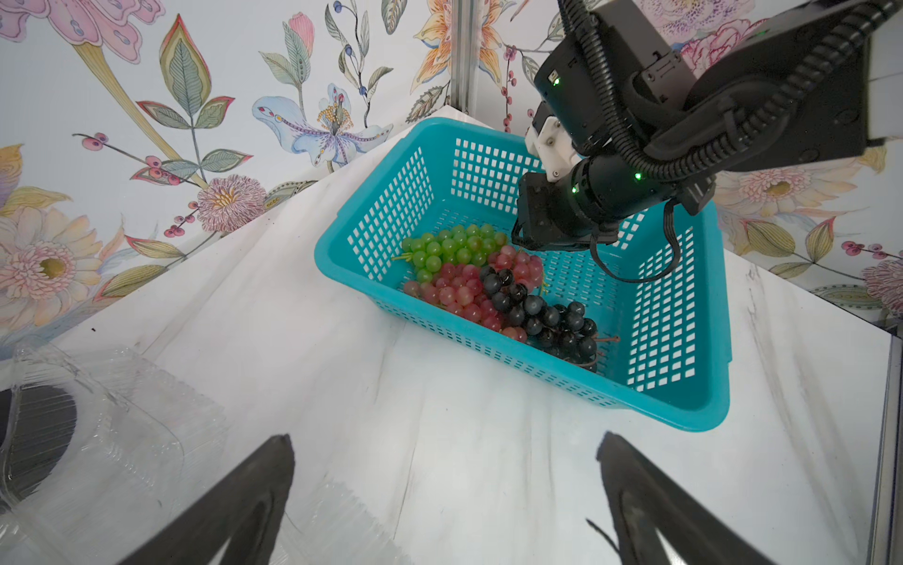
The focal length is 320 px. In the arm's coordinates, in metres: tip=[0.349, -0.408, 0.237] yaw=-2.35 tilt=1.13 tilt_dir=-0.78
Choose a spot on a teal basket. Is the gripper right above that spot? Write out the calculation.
Teal basket: at (685, 410)
Where the gripper would land: (445, 507)
Gap right in the image ≈ 0.176 m
Gap up in the image ≈ 0.050 m
Image right, in the arm's axes = (cos(yaw), sin(yaw)) = (cos(-2.35), sin(-2.35)) = (-0.703, -0.711)
Image up, in the arm's axes = (-sin(yaw), cos(yaw)) = (0.711, -0.703)
Move = gap right × image right + gap up × image up = 0.176 × (-0.703, -0.711) + 0.050 × (0.711, -0.703) = (-0.088, -0.160) m
New position = tip + move = (0.349, -0.408) + (-0.088, -0.160) = (0.261, -0.568) m
Distance to move = √((-0.088)² + (-0.160)²) = 0.183 m
Lined up (within 0.02 m)? 0.183 ≥ 0.02, so no
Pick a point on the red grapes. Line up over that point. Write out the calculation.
Red grapes: at (460, 293)
Where the gripper would land: (445, 507)
Gap right in the image ≈ 0.014 m
Gap up in the image ≈ 0.172 m
Image right, in the arm's axes = (cos(yaw), sin(yaw)) = (cos(-2.35), sin(-2.35)) = (-0.703, -0.711)
Image up, in the arm's axes = (-sin(yaw), cos(yaw)) = (0.711, -0.703)
Move = gap right × image right + gap up × image up = 0.014 × (-0.703, -0.711) + 0.172 × (0.711, -0.703) = (0.112, -0.131) m
New position = tip + move = (0.349, -0.408) + (0.112, -0.131) = (0.461, -0.539) m
Distance to move = √(0.112² + (-0.131)²) = 0.172 m
Already lined up (within 0.02 m)? 0.172 ≥ 0.02, so no
